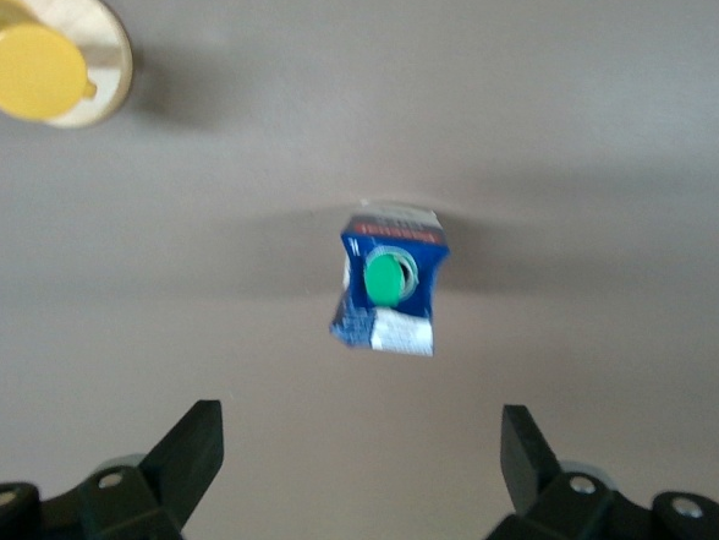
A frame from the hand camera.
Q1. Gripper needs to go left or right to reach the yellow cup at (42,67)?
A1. left

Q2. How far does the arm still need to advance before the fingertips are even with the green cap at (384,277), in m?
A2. 0.132

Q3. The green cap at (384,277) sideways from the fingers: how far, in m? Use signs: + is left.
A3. -0.005

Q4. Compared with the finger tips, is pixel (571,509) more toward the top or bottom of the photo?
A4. bottom

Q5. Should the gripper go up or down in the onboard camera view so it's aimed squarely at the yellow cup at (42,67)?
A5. up

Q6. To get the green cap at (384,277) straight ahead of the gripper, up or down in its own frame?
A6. up

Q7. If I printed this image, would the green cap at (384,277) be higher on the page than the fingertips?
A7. yes

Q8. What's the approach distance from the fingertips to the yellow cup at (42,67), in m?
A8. 0.178

